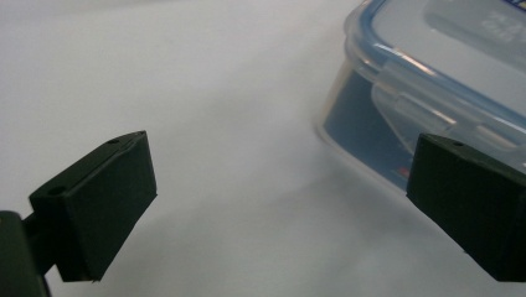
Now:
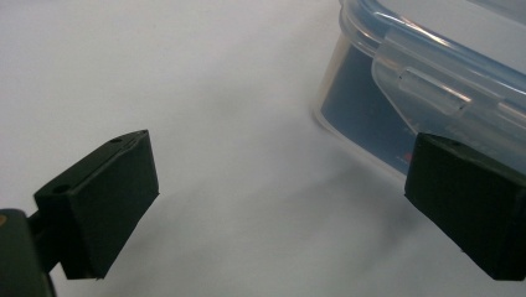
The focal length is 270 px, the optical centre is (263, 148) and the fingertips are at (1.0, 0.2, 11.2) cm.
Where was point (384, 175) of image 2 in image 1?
[379, 187]
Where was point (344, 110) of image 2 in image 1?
[345, 126]
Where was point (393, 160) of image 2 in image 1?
[389, 173]
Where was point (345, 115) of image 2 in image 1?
[346, 130]
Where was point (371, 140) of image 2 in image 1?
[369, 153]
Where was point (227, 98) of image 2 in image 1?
[236, 110]
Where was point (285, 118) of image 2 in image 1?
[290, 130]
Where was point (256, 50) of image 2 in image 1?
[264, 67]
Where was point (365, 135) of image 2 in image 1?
[363, 149]
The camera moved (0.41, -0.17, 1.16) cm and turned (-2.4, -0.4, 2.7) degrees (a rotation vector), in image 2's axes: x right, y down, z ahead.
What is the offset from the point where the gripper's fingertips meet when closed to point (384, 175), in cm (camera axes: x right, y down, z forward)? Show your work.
Same point in image 1: (379, 187)
Lens distortion: small
With the camera's turn undone = (379, 187) rotated by (2.4, 0.4, -2.7) degrees = (382, 170)
Parallax in y = 170 − 175 = -5 px, too small to triangulate
Estimated depth ≈ 12.8 cm
Right of the camera = (x − centre x) × depth / focal length = (384 − 263) × 12.8 / 270 = 5.7 cm
Down from the camera = (y − centre y) × depth / focal length = (175 − 148) × 12.8 / 270 = 1.3 cm
Offset = (right, down, depth) − fingertips = (5.7, 1.3, 12.8) − (1.0, 0.2, 11.2) = (4.7, 1.1, 1.6) cm
Is that point where the fingertips would close? maybe
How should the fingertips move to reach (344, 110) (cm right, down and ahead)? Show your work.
Same point in image 1: (345, 126)
Lens distortion: small
With the camera's turn undone = (345, 126) rotated by (2.4, 0.4, -2.7) degrees = (346, 111)
Parallax in x = 346 − 344 = 2 px, too small to triangulate
Estimated depth ≈ 11.9 cm
Right of the camera = (x − centre x) × depth / focal length = (344 − 263) × 11.9 / 270 = 3.6 cm
Down from the camera = (y − centre y) × depth / focal length = (110 − 148) × 11.9 / 270 = -1.7 cm
Offset = (right, down, depth) − fingertips = (3.6, -1.7, 11.9) − (1.0, 0.2, 11.2) = (2.6, -1.9, 0.7) cm
Is that point where the fingertips would close? maybe
